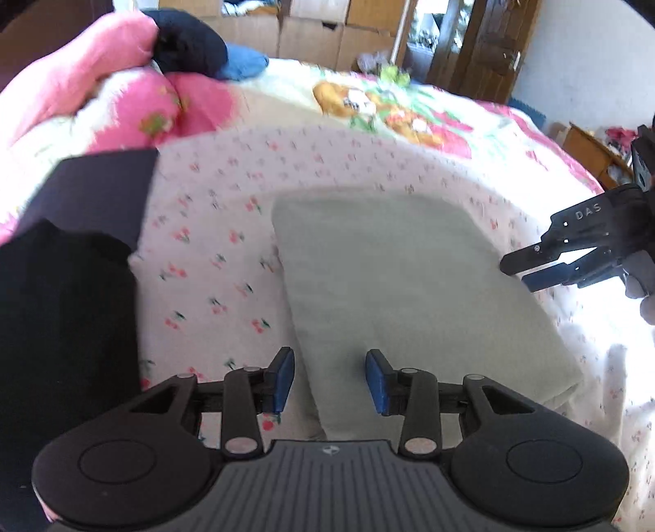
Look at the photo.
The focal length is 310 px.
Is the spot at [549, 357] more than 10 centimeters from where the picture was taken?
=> Yep
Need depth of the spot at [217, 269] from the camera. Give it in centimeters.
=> The camera is 21.7 centimeters from the spot at [217, 269].
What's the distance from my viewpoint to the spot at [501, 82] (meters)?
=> I'd estimate 1.882 meters.
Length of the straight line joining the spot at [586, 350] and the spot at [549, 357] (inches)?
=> About 5.6 inches, straight-line.
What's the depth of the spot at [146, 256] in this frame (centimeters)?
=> I'd say 19.9 centimeters.
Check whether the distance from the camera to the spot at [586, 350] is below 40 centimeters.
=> Yep
